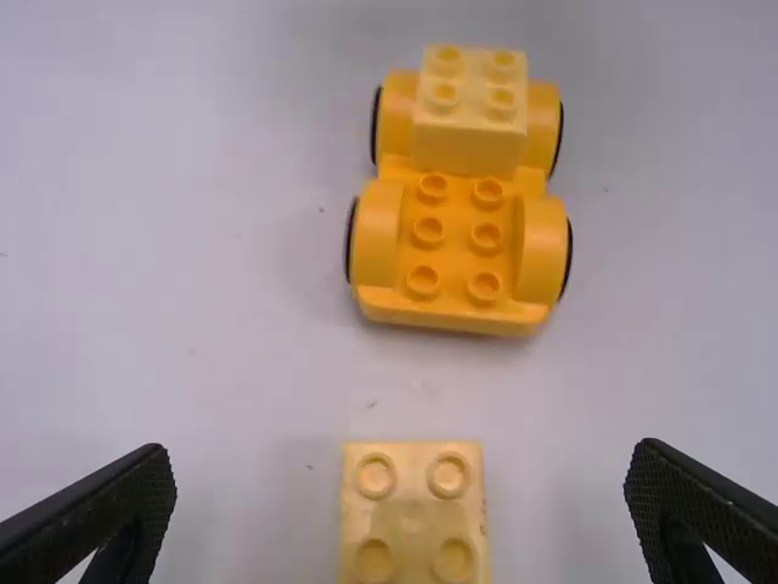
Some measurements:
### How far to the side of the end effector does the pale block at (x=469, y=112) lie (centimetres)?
1.9 cm to the right

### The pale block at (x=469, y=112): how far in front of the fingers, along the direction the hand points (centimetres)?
7.2 cm

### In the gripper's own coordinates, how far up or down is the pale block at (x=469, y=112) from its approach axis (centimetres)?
6.1 cm up

